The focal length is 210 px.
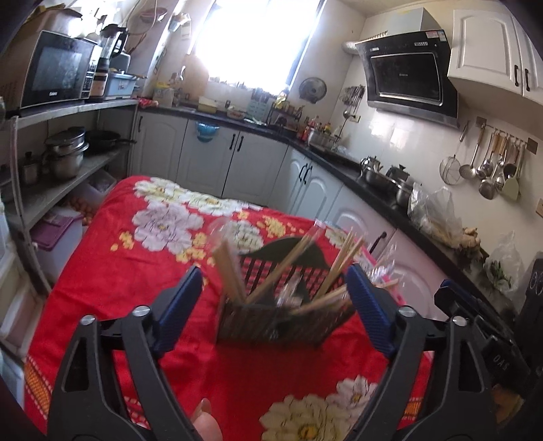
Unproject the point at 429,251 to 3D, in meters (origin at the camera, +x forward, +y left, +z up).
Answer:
(0.477, -0.462, -0.103)

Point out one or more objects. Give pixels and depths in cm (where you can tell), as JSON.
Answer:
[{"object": "microwave", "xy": [58, 77]}, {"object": "dark perforated utensil basket", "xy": [278, 322], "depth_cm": 24.1}, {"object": "red flowered cloth", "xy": [146, 268], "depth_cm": 31.1}, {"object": "black counter", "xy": [377, 196], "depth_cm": 72.6}]

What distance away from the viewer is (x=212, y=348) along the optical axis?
24.0 cm

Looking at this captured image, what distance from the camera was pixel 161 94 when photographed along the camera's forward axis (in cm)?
144.8

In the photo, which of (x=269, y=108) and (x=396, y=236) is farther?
(x=269, y=108)

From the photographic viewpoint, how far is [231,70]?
5.588 ft

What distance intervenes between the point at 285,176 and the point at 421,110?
1.126 meters

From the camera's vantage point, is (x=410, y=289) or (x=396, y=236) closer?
(x=410, y=289)

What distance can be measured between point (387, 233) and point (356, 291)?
0.670 meters

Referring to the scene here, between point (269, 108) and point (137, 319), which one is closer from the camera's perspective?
point (137, 319)

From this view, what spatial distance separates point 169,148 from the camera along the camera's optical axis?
4.616 feet

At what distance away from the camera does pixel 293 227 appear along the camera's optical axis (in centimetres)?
60.5

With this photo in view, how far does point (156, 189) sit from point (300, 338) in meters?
0.497

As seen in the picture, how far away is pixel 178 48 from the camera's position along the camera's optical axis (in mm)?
1378

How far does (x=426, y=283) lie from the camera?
18.75 inches

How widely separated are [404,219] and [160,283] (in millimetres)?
684

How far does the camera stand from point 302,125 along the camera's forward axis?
1.974 metres

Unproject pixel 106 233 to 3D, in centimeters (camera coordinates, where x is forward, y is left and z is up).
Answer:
(32.9, 33.5, -3.5)
